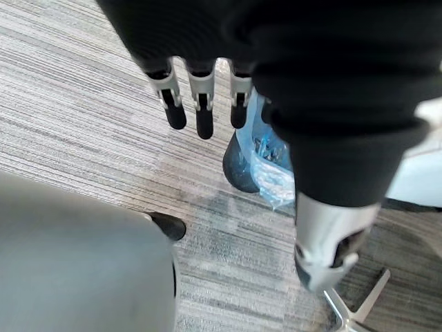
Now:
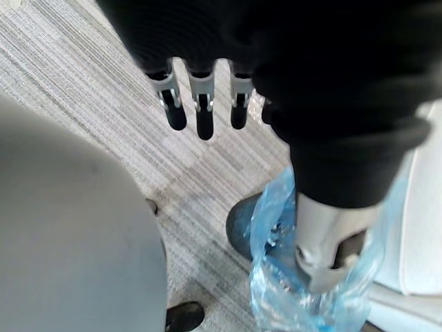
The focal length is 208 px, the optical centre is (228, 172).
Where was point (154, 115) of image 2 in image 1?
[111, 96]
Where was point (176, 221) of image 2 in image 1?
[176, 186]
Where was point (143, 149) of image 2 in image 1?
[115, 132]
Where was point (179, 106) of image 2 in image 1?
on the gripper
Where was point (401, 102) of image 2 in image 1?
on the gripper
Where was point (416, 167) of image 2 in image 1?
hidden
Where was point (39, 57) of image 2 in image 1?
out of view
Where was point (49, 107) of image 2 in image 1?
[7, 127]
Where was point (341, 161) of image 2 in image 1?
on the gripper
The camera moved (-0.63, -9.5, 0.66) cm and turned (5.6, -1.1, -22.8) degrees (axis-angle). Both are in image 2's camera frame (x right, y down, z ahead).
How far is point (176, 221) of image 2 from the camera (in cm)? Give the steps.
Match in image 1: (176, 186)
Lens distortion: small
With the camera's turn undone = (176, 186) rotated by (-5.6, 1.1, 22.8) degrees = (174, 185)
Disparity in y = 185 - 221 = -36 px
Pixels from centre = 185 - 172 = 13 px
Depth = (focal length * move down - pixels from centre * move ahead) / disparity = (208 * (-9.5) - 13 * 0.66) / (-36) = (-1976 - 8.58) / (-36) = -1984.58 / (-36) = 55.1 cm
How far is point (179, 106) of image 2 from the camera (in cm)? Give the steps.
Match in image 1: it moves with the camera, so can't triangulate
Estimated depth ≈ 16.1 cm
